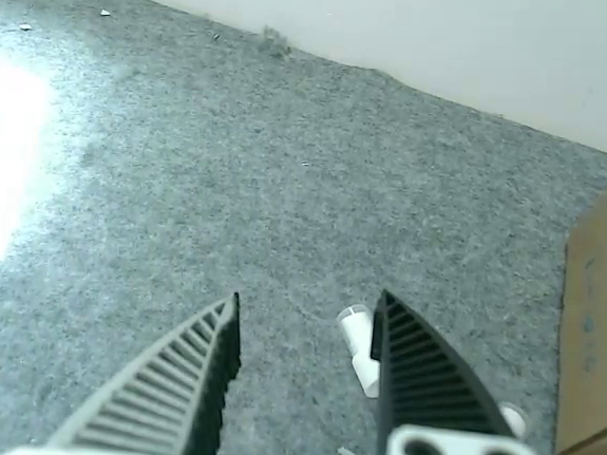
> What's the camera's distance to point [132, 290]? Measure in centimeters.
Its depth is about 24.4 centimeters.
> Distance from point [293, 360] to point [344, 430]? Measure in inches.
About 1.6 inches apart.
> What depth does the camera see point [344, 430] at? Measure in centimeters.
Point [344, 430] sits about 22.9 centimeters away.
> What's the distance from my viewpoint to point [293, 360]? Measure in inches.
Depth: 9.5 inches.
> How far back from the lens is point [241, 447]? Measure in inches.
I'd say 8.5 inches.
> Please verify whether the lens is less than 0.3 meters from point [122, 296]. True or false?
True.
